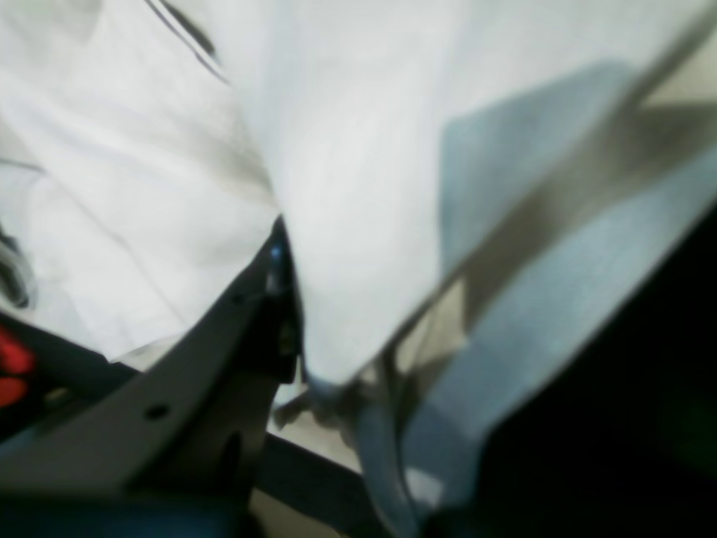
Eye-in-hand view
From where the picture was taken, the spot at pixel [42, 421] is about 24.9 cm away.
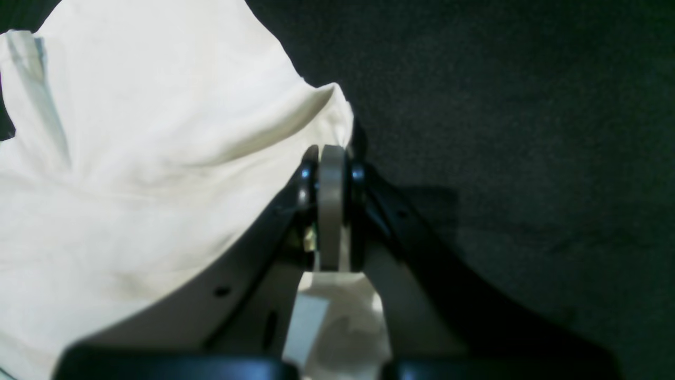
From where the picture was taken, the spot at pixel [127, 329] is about 4.8 cm away.
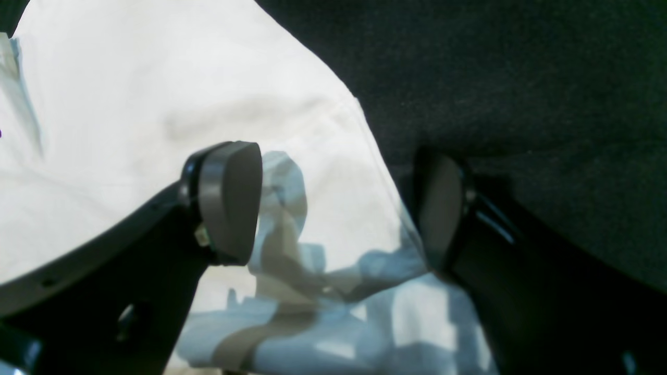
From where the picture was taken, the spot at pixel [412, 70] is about 11.6 cm away.
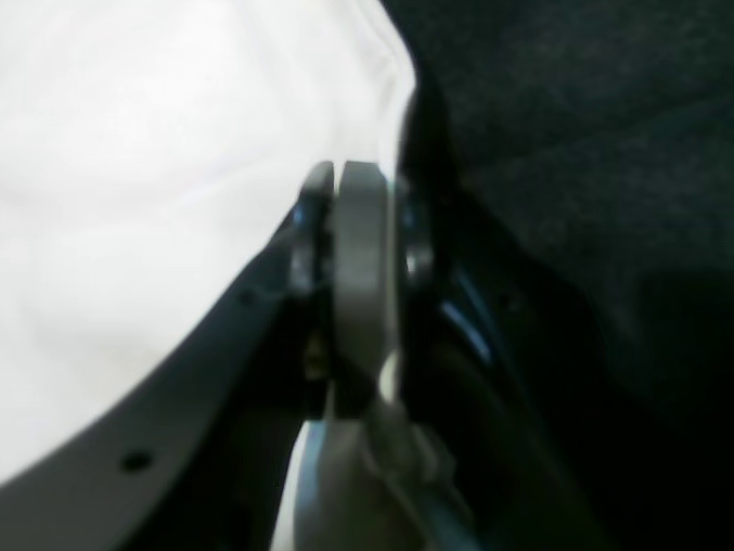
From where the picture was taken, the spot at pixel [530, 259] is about 11.5 cm away.
